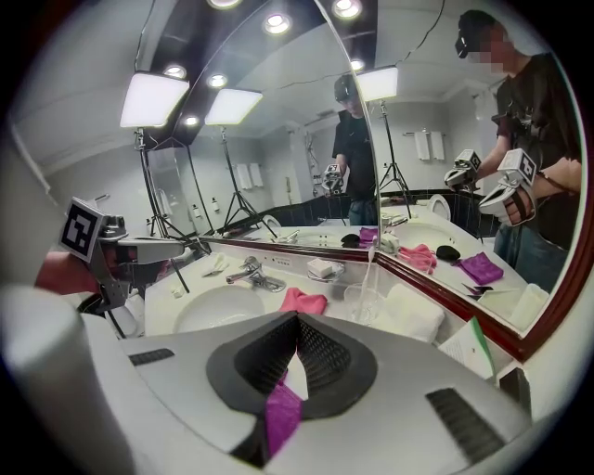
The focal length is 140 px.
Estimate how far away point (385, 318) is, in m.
0.257
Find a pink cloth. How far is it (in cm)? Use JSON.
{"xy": [303, 300], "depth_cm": 39.7}
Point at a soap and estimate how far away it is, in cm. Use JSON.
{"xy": [322, 266], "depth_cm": 39.2}
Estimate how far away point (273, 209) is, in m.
2.348
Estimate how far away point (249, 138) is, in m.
1.830
